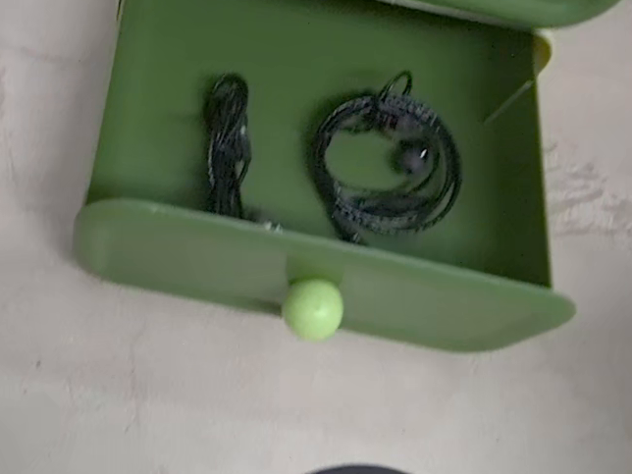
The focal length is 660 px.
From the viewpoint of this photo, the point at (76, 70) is 31.3 centimetres away.
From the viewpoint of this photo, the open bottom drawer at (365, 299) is 27.5 centimetres away.
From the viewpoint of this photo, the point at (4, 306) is 25.4 centimetres away.
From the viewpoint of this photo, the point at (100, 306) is 27.0 centimetres away.
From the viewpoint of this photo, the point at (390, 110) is 34.4 centimetres away.
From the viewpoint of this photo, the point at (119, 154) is 29.3 centimetres away.
